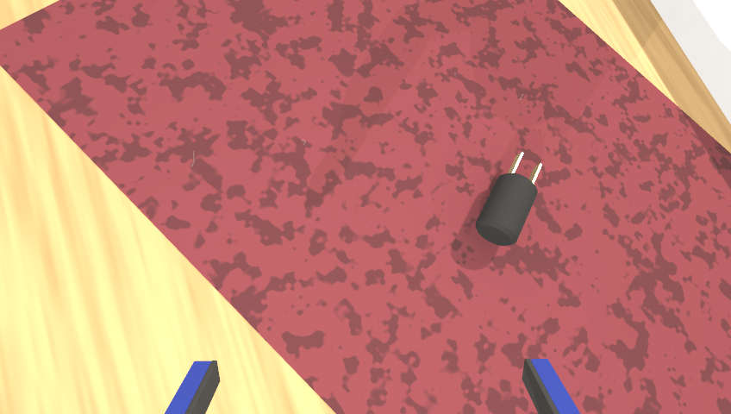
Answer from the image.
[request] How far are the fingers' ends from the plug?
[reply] 119 mm
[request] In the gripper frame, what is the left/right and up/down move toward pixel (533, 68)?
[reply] 111 mm to the right, 96 mm up
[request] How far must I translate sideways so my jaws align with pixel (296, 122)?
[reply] 41 mm to the left
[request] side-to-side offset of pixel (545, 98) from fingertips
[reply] 116 mm to the right
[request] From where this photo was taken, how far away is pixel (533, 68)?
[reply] 285 mm
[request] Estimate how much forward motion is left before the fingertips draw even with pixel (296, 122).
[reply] 117 mm
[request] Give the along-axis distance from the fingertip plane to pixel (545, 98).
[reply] 167 mm
